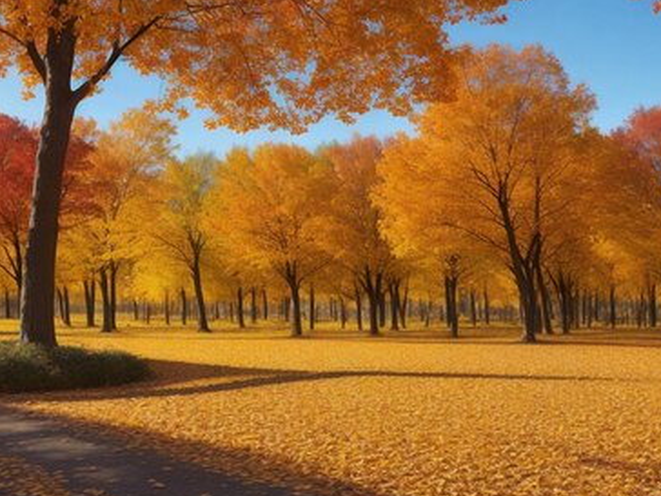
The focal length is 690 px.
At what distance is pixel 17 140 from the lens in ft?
102

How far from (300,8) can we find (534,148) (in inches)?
576

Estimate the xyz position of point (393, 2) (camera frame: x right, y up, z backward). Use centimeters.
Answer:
(106, 411, -1155)

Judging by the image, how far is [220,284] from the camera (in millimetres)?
47335

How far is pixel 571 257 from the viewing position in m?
33.3

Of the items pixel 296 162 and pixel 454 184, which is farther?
pixel 296 162

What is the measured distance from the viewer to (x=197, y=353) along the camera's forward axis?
71.6ft

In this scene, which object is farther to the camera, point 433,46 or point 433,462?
point 433,46

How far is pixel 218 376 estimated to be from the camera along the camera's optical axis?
14.8 metres

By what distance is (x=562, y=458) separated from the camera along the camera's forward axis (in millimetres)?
6699

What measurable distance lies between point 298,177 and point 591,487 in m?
28.7

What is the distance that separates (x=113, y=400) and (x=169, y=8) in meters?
6.36

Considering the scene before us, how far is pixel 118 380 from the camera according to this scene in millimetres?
13517

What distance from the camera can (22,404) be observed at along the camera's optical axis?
11.1 meters

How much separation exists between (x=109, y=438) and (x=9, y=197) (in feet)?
80.7

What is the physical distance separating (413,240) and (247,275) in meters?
18.1

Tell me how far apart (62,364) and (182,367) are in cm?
382

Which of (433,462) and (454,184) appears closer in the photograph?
(433,462)

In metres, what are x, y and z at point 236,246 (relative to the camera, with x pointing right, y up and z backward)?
(-4.41, 0.08, -33.81)

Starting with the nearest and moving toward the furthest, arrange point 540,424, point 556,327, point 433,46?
point 540,424
point 433,46
point 556,327

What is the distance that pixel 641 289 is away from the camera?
46024 mm

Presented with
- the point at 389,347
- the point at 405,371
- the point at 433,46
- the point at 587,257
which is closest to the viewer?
the point at 433,46

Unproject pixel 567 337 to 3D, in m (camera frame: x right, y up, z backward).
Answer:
(10.75, -4.04, -30.34)
